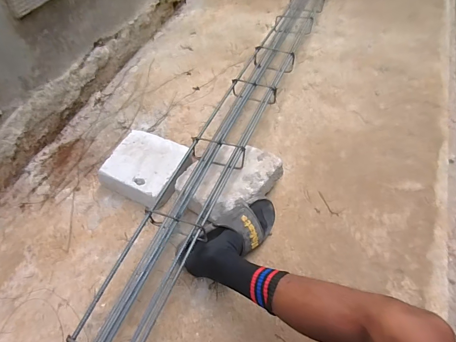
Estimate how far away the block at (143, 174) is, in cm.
94.9
